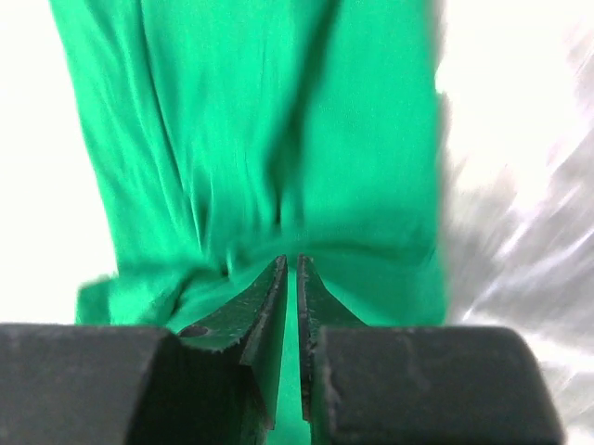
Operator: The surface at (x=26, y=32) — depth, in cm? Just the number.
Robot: 24.4
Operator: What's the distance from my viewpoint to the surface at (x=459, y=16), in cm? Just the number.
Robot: 13.1
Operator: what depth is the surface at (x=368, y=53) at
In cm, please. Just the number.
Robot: 14.2
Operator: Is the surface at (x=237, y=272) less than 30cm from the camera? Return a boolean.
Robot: True
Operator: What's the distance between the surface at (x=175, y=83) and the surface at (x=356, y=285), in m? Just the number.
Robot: 0.135
